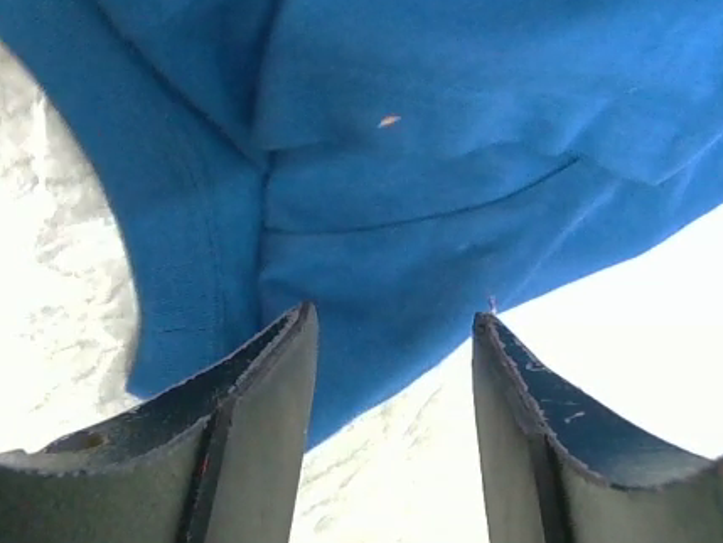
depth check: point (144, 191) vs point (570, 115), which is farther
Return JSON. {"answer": "point (570, 115)"}
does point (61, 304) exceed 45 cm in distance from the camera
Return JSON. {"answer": false}
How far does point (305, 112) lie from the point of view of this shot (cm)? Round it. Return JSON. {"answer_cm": 18}
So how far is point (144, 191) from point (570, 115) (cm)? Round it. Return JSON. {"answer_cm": 13}
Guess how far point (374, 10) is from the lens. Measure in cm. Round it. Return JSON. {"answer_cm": 17}
